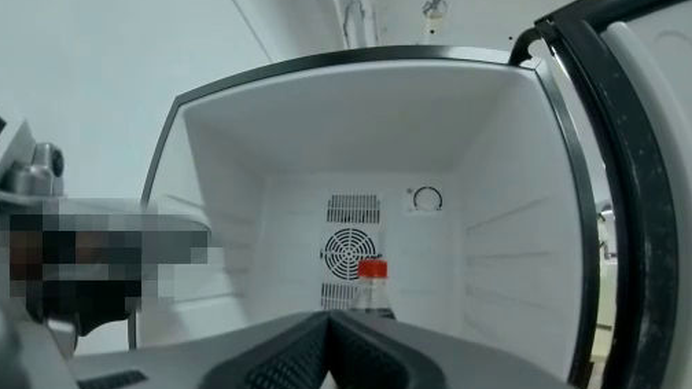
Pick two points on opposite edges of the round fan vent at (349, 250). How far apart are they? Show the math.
Actual size ≈ 8.1 cm
Opposite edges: (330, 270), (365, 235)
Apparent size = sqrt((365 - 330)^2 + (270 - 235)^2) = 49 px
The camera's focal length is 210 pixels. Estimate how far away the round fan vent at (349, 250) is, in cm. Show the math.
Depth = focal length * actual size / apparent size = 210 * 8.1 / 49 = 34.7 cm
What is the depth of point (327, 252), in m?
0.340
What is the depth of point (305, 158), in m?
0.326
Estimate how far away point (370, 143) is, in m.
0.266
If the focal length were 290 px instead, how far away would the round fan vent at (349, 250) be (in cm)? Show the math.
Depth = focal length * actual size / apparent size = 290 * 8.1 / 49 = 47.9 cm
